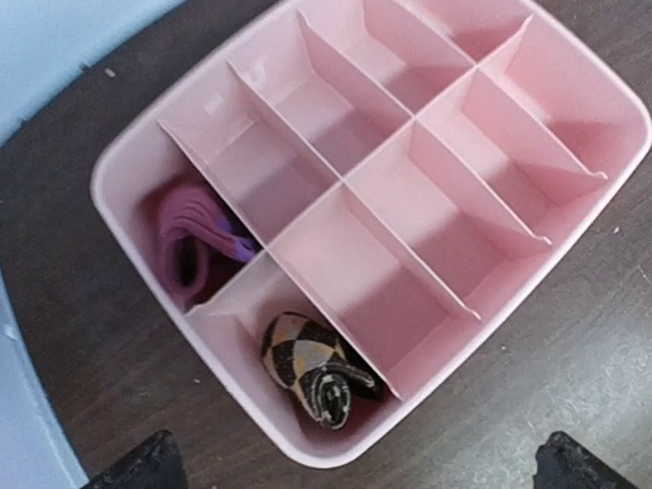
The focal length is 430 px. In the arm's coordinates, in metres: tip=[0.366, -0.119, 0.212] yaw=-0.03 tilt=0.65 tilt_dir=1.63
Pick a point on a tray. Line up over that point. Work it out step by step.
Tray: pixel (416, 140)
Spot straight below the gripper: (376, 393)
Error right in the image ≈ 0.026 m
Error up in the image ≈ 0.158 m
Image right, in the arm's axes = (cos(yaw), sin(yaw)) = (cos(-0.03), sin(-0.03)) = (1.000, -0.030)
Image up, in the arm's axes = (-sin(yaw), cos(yaw)) = (0.030, 1.000)
Move = error right × image right + error up × image up = 0.026 × (1.000, -0.030) + 0.158 × (0.030, 1.000) = (0.031, 0.157) m
Target = tip + move = (0.366, -0.119) + (0.031, 0.157) = (0.397, 0.038) m
Length of the move = √(0.031² + 0.157²) = 0.160 m
Lined up before moving (within 0.02 m)? 0.160 ≥ 0.02, so no
